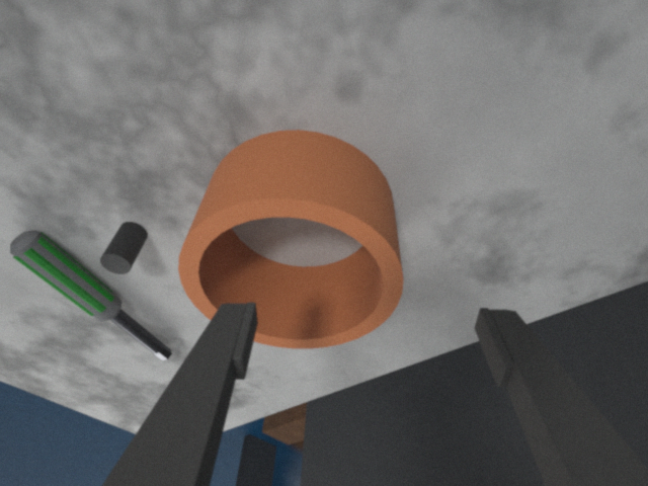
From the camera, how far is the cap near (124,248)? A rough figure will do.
20 cm

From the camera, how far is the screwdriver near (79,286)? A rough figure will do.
23 cm

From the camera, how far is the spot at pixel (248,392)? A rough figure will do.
34 cm

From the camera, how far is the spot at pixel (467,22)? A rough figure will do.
14 cm

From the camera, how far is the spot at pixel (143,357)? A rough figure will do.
31 cm

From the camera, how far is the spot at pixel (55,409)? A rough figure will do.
225 cm

